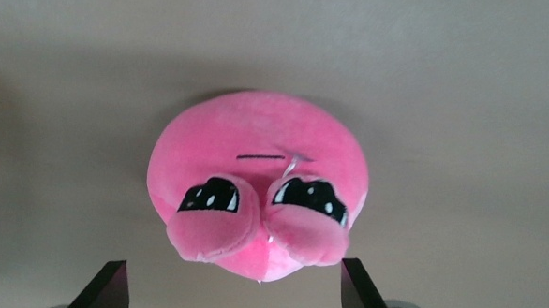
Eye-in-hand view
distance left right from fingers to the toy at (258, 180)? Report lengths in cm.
Something like 1.1 cm to the right.
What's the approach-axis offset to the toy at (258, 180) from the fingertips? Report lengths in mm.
Estimated 78 mm.
